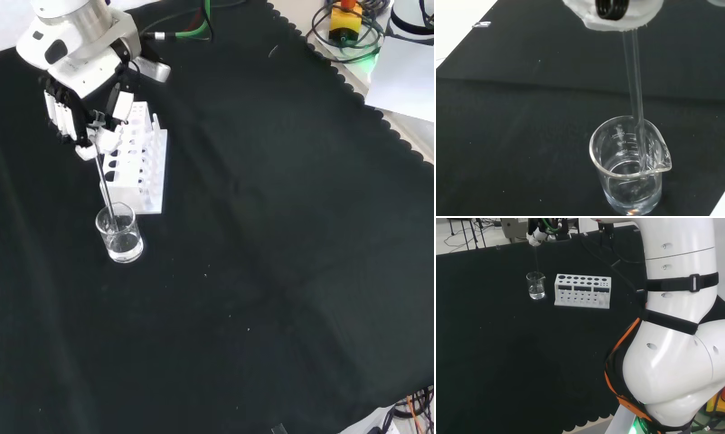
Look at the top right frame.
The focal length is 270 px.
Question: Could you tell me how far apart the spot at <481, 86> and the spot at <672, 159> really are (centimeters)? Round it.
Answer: The spot at <672, 159> lies at a distance from the spot at <481, 86> of about 35 centimeters.

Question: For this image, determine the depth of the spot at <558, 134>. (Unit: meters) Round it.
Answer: The estimated depth of the spot at <558, 134> from the camera is 0.40 meters.

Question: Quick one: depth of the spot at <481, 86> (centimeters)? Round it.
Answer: The spot at <481, 86> lies at roughly 51 centimeters from the camera.

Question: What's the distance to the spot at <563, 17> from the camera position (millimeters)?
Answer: The range from the camera to the spot at <563, 17> is 615 millimeters.

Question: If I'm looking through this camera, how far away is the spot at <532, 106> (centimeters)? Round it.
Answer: The z-distance from the camera to the spot at <532, 106> is 45 centimeters.

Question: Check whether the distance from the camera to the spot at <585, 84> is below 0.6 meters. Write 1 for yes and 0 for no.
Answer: 1

